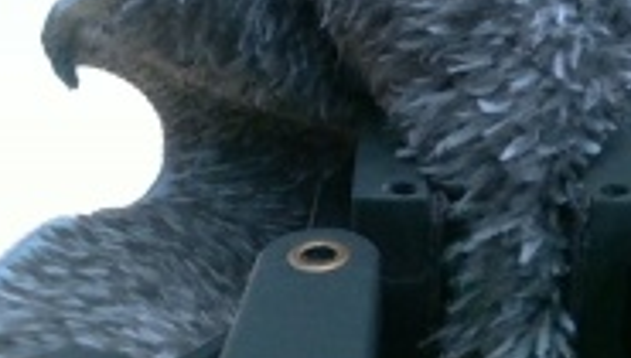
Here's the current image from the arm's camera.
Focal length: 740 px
From the lens, point x=260, y=39 is about 11.0 cm away.
The distance between the lens and point x=482, y=274 is 8.6 cm.
Of point x=196, y=11 and point x=202, y=175, the more distant from the viewpoint is point x=202, y=175.
